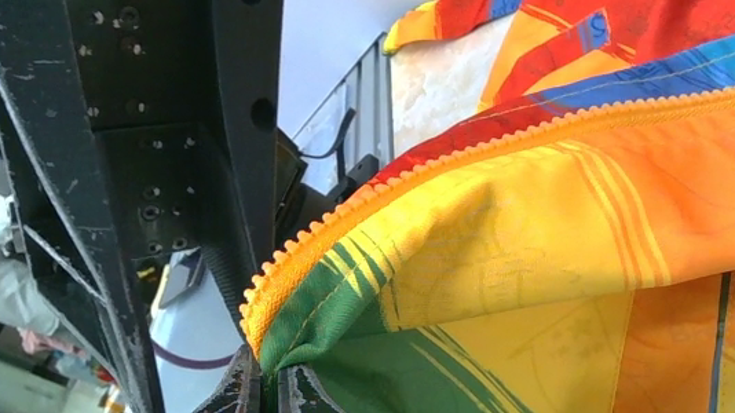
How much more forward travel do the fingers need to be level with the orange zipper teeth at 620,114? Report lengths in centimeters. Tell me briefly.
5.5 cm or so.

left/right distance from the fingertips to the orange zipper teeth at 620,114
Report lengths in centimeters. Tell me briefly.
Roughly 9.3 cm to the right.

